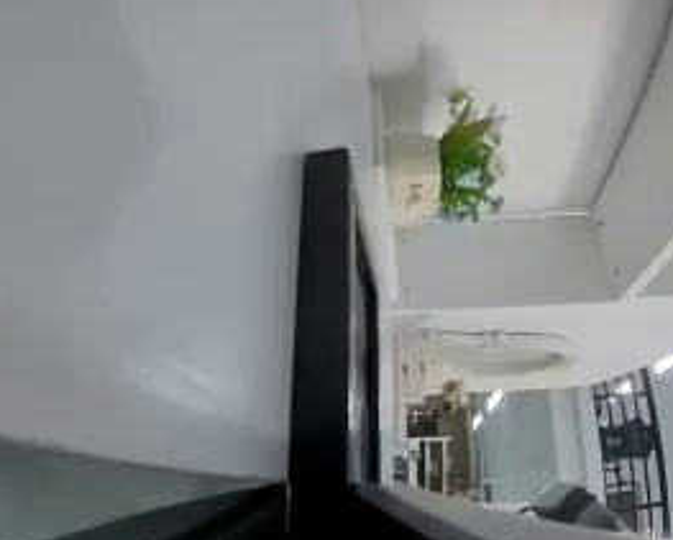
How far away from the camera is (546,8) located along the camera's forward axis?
1.670ft

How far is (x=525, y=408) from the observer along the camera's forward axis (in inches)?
172.43

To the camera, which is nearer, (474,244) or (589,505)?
(589,505)

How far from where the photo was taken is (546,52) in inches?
22.49

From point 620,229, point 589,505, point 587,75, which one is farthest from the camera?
point 620,229

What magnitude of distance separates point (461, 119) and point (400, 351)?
112.5 cm

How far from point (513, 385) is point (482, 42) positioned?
87.09 inches

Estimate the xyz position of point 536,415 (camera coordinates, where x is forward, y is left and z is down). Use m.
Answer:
(4.266, -2.468, 1.755)

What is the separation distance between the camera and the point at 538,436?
13.625 feet

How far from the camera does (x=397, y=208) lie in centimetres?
60.5

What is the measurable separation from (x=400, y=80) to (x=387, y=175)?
19.7cm

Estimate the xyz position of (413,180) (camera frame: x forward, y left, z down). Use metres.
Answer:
(0.560, -0.112, -0.132)

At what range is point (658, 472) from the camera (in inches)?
145.87

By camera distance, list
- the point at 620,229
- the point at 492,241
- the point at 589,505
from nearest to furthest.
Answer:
the point at 589,505, the point at 620,229, the point at 492,241

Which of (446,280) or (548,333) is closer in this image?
(446,280)

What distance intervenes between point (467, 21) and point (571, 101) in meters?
0.264

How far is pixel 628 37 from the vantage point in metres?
0.518

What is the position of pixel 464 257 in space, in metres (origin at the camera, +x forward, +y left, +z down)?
(0.890, -0.301, -0.032)

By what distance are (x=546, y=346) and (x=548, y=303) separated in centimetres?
104.2

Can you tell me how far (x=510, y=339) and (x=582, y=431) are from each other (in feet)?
10.967

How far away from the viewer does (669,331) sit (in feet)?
5.122

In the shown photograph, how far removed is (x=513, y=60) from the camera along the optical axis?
594mm

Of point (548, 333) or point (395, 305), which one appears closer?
point (395, 305)
